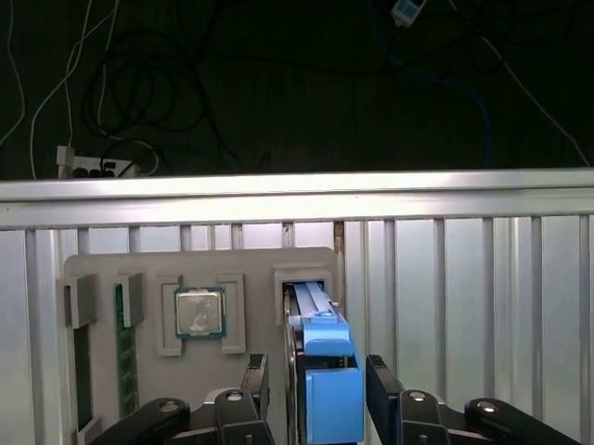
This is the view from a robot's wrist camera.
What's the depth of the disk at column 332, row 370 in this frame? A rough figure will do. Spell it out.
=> thirteen centimetres
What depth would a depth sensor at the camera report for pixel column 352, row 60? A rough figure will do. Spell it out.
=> one hundred eleven centimetres
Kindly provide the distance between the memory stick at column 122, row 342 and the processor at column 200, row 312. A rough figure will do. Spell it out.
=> six centimetres
